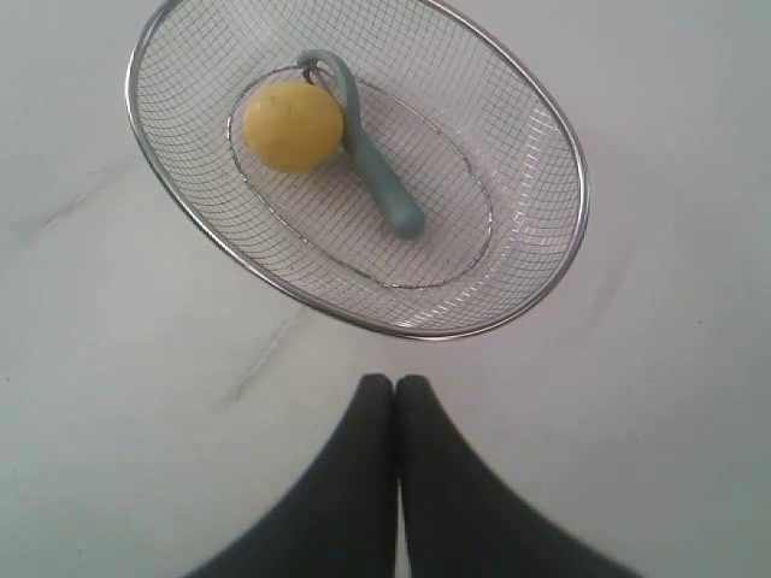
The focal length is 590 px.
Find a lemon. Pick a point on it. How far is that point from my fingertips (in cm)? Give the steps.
Where the fingertips would meet: at (381, 420), depth ~ 12.0 cm
Lemon: at (293, 119), depth ~ 34.7 cm
Forward = object depth - fingertip depth = 34.7 - 12.0 = 22.7 cm
Right of the fingertips ~ -5.3 cm
Down from the fingertips ~ -11.6 cm
Total distance = sqrt(forward**2 + right**2 + down**2) = sqrt(22.7**2 + (-5.3)**2 + (-11.6)**2) = 26.0 cm
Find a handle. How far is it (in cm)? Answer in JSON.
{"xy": [398, 205], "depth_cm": 40.3}
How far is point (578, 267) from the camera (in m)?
0.402
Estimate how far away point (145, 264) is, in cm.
39.4
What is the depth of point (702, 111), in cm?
44.0
